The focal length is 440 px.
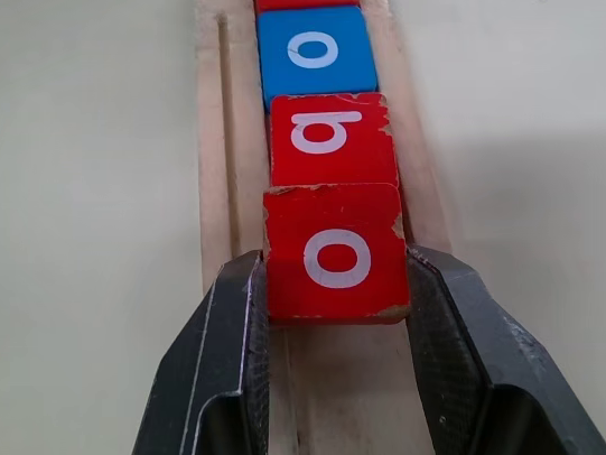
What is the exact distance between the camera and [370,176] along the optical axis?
0.359 ft

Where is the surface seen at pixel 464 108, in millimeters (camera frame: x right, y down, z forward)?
(48, -36, 134)

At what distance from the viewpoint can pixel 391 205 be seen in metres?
0.099

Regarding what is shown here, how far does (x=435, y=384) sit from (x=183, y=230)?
0.240ft

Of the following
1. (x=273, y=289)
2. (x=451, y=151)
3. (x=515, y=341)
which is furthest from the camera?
(x=451, y=151)

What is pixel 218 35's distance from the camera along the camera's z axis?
0.440ft

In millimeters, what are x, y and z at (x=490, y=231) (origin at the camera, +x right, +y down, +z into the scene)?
(50, 1, 118)

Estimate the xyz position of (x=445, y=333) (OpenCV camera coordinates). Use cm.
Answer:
(2.3, 1.7, 7.1)

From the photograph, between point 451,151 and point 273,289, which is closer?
point 273,289

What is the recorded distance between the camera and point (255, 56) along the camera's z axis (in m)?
0.132

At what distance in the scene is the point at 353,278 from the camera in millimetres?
93

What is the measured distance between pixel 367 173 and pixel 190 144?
0.052 meters

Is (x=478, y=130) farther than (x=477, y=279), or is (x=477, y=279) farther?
(x=478, y=130)

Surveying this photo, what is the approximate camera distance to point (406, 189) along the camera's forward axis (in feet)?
0.385

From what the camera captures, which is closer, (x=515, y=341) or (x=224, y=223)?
(x=515, y=341)

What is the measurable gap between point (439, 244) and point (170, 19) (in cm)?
11.0

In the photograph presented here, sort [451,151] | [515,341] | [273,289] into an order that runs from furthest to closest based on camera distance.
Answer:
1. [451,151]
2. [273,289]
3. [515,341]

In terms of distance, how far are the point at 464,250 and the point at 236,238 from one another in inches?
2.33

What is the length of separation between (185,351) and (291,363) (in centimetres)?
4.3

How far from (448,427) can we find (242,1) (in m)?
0.132

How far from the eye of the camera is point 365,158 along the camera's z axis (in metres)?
0.112

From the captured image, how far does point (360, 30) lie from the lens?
129 millimetres

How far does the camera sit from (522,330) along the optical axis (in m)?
0.066
